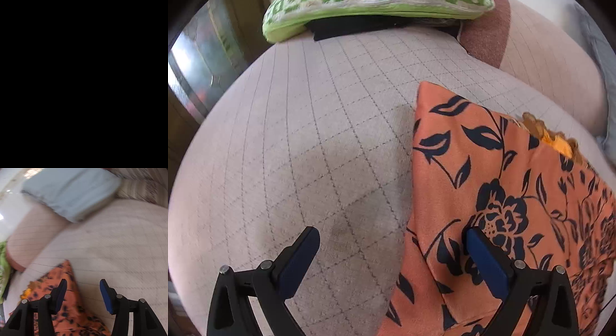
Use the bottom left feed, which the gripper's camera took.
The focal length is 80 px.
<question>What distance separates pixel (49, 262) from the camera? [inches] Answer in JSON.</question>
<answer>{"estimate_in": 12.0}</answer>
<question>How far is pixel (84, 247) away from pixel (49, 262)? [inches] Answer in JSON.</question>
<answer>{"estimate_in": 6.1}</answer>
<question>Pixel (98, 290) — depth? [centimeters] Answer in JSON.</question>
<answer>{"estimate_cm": 16.4}</answer>
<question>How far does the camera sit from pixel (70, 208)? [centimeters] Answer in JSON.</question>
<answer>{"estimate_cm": 25.0}</answer>
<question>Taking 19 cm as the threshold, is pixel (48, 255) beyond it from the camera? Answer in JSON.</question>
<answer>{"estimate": true}</answer>
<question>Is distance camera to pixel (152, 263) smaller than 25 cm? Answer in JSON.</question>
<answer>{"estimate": true}</answer>
